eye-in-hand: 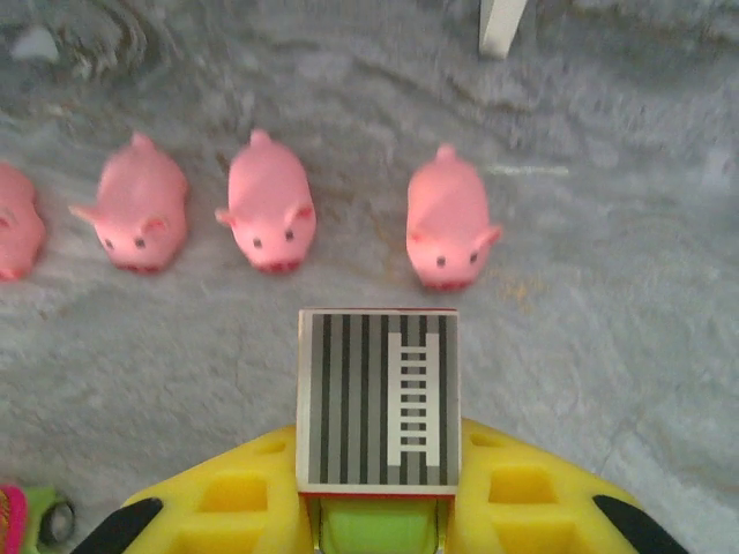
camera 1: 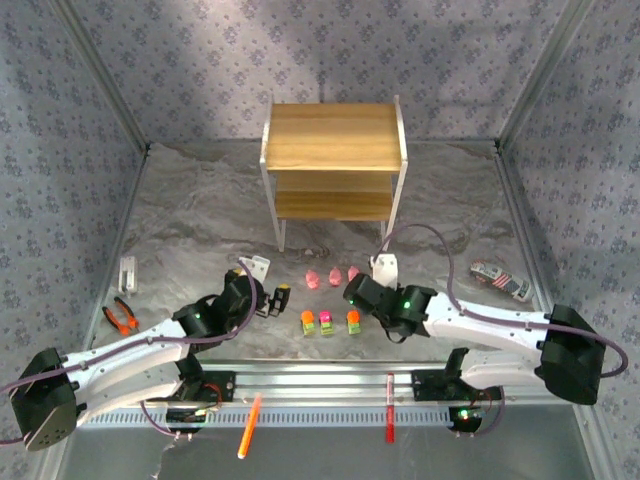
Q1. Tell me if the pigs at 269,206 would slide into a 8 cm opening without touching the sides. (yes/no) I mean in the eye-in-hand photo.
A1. yes

